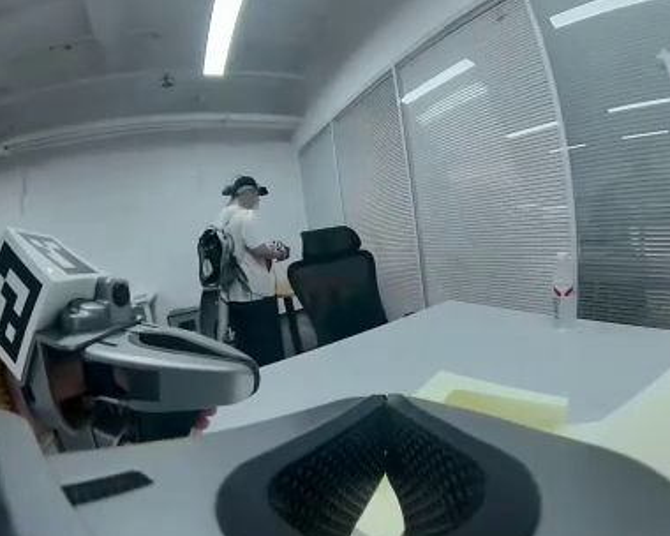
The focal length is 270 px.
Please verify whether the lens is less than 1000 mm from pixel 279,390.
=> Yes
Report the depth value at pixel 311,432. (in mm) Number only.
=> 77
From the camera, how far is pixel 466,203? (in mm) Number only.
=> 1440
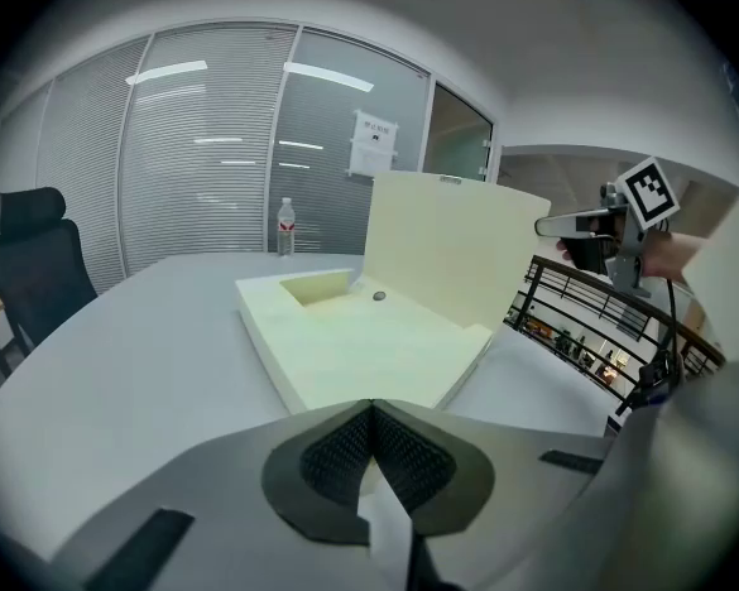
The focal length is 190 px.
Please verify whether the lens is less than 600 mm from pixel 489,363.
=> Yes
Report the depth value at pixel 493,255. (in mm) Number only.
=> 266
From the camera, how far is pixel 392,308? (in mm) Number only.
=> 367
